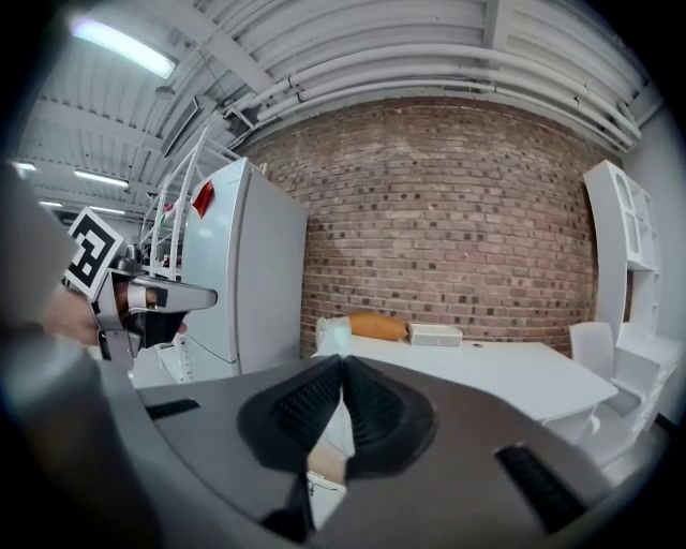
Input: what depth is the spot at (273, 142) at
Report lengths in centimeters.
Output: Looks like 132.5 cm.
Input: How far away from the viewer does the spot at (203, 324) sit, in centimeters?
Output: Around 59.2 cm.
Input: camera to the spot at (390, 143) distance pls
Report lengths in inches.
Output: Depth: 36.6 in.
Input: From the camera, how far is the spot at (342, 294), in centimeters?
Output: Looks like 102.2 cm.
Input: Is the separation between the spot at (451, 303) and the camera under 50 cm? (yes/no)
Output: No.
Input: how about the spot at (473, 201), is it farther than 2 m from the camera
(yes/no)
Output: No.
